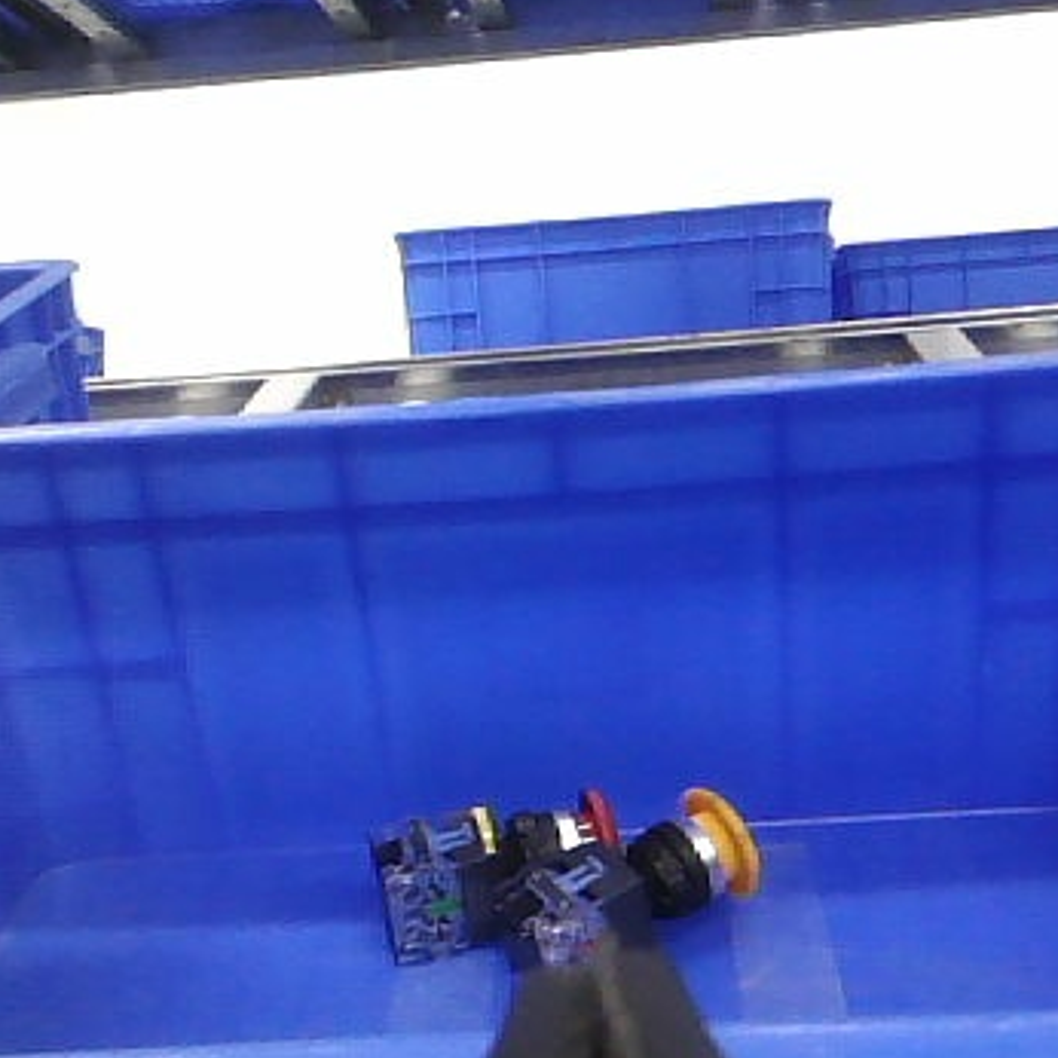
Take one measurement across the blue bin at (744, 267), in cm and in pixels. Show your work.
Physical size ≈ 42.5 cm
Edges: (409, 294), (829, 260)
Size in pixels = √((829 - 409)² + (294 - 260)²) = 421 px
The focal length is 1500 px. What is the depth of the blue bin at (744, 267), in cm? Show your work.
Distance = focal length × physical size / size in pixels = 1500 × 42.5 / 421 = 151.4 cm
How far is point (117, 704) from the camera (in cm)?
51.9
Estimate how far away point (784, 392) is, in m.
0.47
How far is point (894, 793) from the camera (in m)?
0.53
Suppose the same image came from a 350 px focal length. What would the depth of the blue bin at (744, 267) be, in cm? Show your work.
Distance = focal length × physical size / size in pixels = 350 × 42.5 / 421 = 35.3 cm
